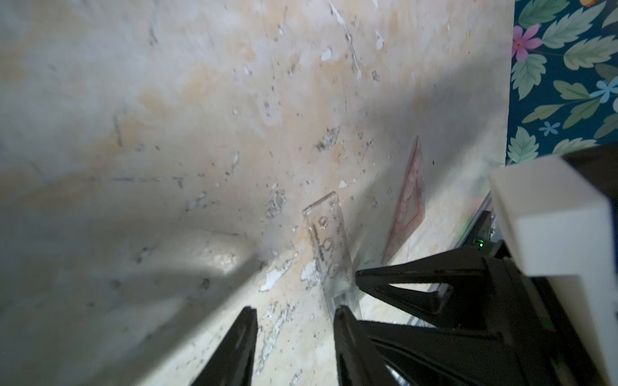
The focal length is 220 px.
To line the gripper up with the pink set square at (408, 197), it needs to move 112 millimetres to the right.
Only counting the approach direction, the pink set square at (408, 197) is forward of the fingertip plane by 132 millimetres.
